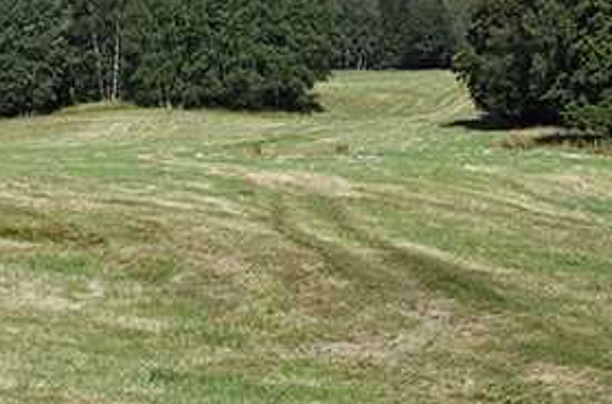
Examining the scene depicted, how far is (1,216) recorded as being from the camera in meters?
37.9

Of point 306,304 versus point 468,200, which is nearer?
point 306,304

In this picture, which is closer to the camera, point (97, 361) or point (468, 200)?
point (97, 361)

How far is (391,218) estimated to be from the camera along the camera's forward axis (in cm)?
4164

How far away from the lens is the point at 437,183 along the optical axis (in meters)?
53.2

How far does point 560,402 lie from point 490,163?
156 ft

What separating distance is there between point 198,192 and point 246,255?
46.1ft

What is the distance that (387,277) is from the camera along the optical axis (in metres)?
30.5

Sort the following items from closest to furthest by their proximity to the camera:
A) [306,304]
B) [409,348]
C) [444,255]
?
[409,348], [306,304], [444,255]

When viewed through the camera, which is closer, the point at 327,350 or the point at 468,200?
the point at 327,350

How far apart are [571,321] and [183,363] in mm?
8888

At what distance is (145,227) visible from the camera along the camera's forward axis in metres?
37.2

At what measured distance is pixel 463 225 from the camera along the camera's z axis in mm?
41014

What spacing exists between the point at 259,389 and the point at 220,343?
4.63m

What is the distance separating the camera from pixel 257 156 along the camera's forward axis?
231 ft

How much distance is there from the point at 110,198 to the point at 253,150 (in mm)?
37392

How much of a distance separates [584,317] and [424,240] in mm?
11352

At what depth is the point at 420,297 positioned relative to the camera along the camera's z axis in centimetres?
2817

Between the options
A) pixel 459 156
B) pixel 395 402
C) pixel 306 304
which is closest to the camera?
pixel 395 402

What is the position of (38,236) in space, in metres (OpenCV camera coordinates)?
(-8.40, 1.04, 35.70)

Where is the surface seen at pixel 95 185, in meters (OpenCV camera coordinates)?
(-8.59, -0.70, 46.16)

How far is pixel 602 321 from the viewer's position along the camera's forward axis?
25.7m

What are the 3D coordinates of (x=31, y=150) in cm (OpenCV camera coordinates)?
(-1789, -341, 7367)
